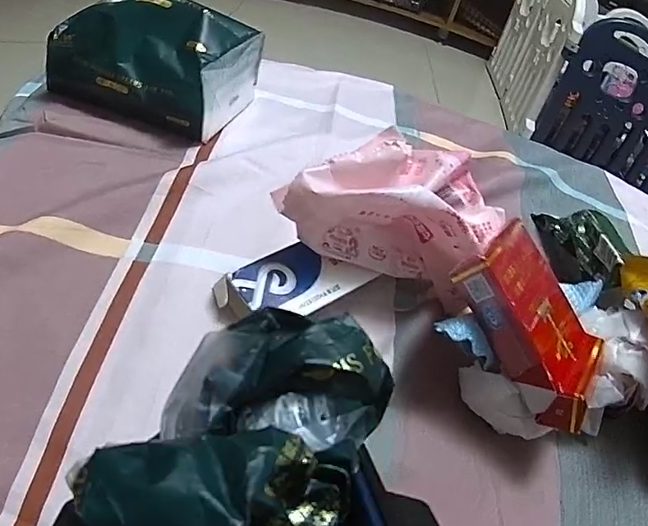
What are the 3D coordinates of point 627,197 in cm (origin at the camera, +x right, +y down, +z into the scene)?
(36.3, -8.8, 52.0)

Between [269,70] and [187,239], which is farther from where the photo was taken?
[269,70]

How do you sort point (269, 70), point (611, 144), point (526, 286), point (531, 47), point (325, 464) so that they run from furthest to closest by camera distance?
point (531, 47) > point (611, 144) > point (269, 70) > point (526, 286) > point (325, 464)

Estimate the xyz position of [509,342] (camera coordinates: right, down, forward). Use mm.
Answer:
(91, 36, 232)

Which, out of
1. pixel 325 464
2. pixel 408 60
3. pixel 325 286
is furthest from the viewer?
pixel 408 60

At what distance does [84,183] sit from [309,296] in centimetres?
17.0

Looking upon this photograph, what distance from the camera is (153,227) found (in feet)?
0.950

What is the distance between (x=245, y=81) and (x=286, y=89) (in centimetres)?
6.8

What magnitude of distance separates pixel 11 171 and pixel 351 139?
0.263 meters

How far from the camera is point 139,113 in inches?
13.82

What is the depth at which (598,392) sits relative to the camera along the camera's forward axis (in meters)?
0.251

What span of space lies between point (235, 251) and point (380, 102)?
0.259 metres

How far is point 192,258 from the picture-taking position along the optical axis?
28.2cm

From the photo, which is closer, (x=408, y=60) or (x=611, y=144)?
(x=611, y=144)

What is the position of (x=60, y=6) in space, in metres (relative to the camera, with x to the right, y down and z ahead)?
(-1.027, -1.118, 1.699)

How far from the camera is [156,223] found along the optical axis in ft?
0.959

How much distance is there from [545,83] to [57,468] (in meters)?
1.612

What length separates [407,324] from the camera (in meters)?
0.287

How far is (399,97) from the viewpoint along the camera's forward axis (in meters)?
0.495

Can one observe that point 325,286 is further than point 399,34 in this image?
No

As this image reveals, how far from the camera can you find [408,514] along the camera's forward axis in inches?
3.35

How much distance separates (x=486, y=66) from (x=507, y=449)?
2204 millimetres

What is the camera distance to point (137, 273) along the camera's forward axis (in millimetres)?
264
